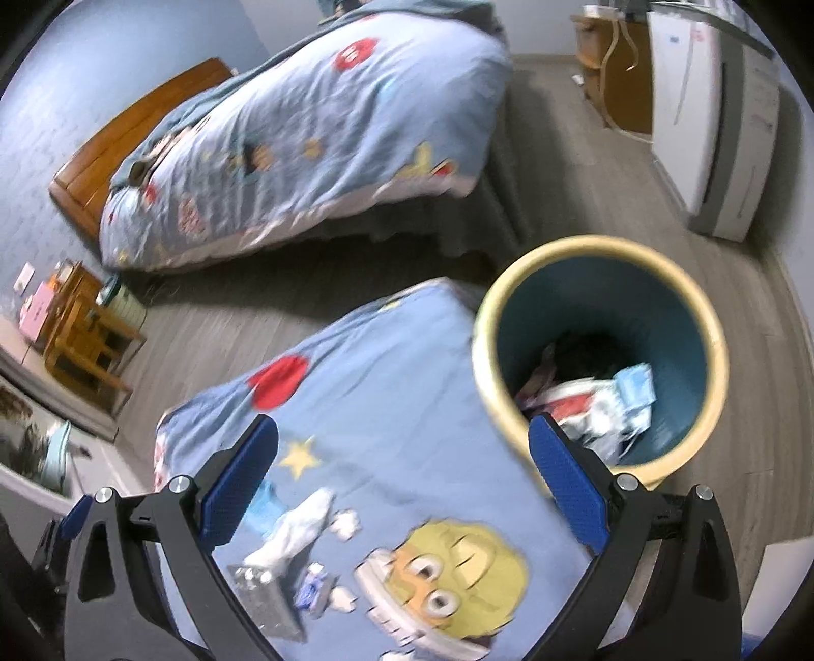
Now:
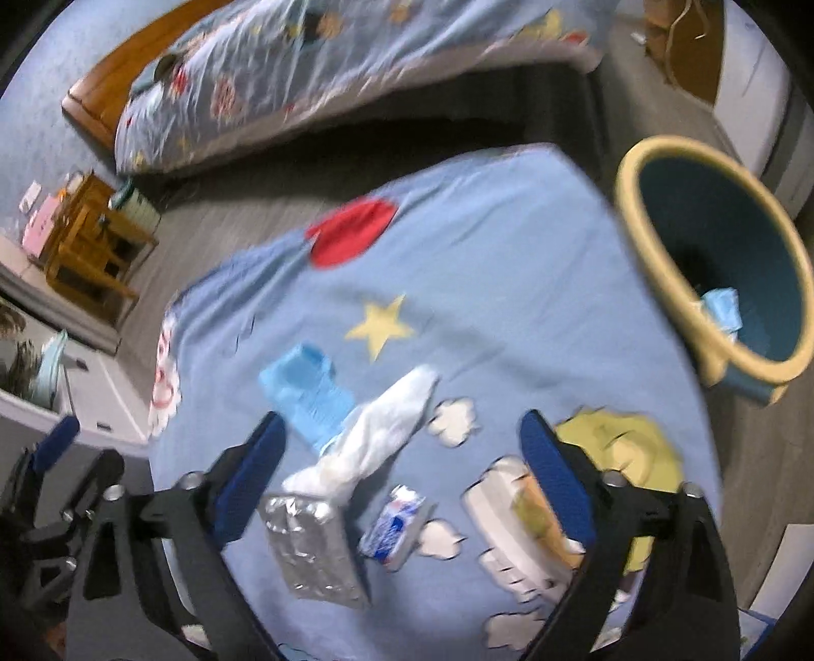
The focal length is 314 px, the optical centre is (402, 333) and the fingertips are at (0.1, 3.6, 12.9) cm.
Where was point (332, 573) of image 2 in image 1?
[276, 618]
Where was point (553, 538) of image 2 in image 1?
[416, 603]
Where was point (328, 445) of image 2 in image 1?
[268, 536]
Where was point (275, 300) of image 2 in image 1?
[234, 432]
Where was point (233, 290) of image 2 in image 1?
[205, 420]
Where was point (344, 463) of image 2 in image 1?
[275, 549]
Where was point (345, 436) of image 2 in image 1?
[276, 532]
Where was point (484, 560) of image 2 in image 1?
[370, 615]
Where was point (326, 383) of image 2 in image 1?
[266, 497]
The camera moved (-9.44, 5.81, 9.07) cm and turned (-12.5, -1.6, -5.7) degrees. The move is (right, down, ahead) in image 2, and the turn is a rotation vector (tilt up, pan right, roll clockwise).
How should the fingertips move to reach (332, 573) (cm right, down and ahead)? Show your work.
In image 1: (276, 618)
Lens distortion: too large to triangulate
Estimated depth ≈ 15.1 cm
Right of the camera ≈ -4.4 cm
Down from the camera ≈ 15.2 cm
Offset = (right, down, depth) - fingertips = (-4.4, 15.2, 15.1) - (0.1, 3.6, 12.9) = (-4.5, 11.6, 2.2) cm
Between the fingers? no
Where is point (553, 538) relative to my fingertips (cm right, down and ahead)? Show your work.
In image 1: (416, 603)
Lens distortion: too large to triangulate
Estimated depth ≈ 14.4 cm
Right of the camera ≈ 9.2 cm
Down from the camera ≈ 12.5 cm
Offset = (right, down, depth) - fingertips = (9.2, 12.5, 14.4) - (0.1, 3.6, 12.9) = (9.1, 8.9, 1.5) cm
Between the fingers? no
